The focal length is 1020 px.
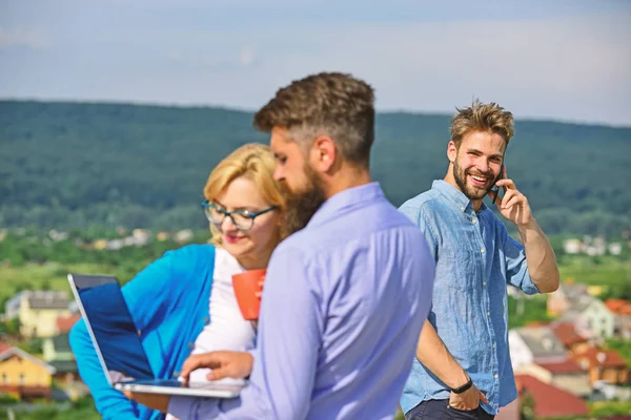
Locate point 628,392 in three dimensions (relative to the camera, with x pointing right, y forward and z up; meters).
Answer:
(19.02, 61.91, -11.09)

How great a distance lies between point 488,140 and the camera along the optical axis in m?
2.77

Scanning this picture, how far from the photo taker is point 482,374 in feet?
8.89

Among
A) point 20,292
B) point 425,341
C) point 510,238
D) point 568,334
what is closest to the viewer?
point 425,341

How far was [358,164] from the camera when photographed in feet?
5.18

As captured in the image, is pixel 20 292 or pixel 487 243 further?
pixel 20 292

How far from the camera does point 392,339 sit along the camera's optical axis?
62.8 inches

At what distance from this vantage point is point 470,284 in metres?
2.71

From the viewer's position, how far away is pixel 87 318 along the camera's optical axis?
164 cm

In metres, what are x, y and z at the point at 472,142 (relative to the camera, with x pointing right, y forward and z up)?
(0.43, 2.78, 0.18)

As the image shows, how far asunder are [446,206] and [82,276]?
1.33 m

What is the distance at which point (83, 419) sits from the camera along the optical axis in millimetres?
56281

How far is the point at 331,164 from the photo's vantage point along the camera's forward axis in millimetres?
1554

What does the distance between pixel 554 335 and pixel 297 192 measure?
64.0 meters

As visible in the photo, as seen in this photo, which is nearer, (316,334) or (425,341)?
(316,334)

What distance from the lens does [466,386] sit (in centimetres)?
260

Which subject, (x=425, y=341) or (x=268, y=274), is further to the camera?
(x=425, y=341)

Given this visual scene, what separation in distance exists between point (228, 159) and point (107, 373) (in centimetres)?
43

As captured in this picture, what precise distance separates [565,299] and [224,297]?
7374 cm

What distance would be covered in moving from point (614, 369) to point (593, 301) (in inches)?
412

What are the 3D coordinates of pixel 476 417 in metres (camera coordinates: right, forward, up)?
(0.43, 2.69, -0.55)

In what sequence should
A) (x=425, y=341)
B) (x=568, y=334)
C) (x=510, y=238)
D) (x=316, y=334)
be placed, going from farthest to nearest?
(x=568, y=334)
(x=510, y=238)
(x=425, y=341)
(x=316, y=334)

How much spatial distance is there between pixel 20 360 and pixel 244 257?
65.6m
